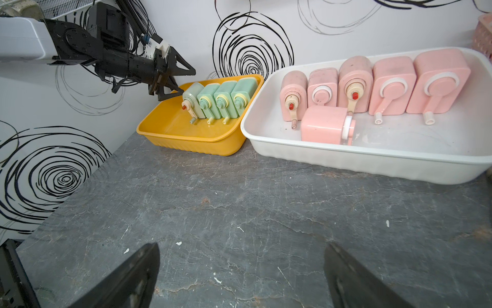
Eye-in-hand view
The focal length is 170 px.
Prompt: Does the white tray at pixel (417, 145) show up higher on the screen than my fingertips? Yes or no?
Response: yes

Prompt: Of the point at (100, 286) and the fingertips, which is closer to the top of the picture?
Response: the fingertips

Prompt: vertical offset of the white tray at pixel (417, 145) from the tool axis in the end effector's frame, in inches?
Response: down: 1.0 inches

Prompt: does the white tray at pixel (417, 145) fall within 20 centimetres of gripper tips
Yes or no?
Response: no

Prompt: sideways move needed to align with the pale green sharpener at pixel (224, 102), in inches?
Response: left: 1.8 inches

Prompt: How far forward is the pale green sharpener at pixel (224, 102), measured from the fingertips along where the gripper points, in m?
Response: 0.396 metres

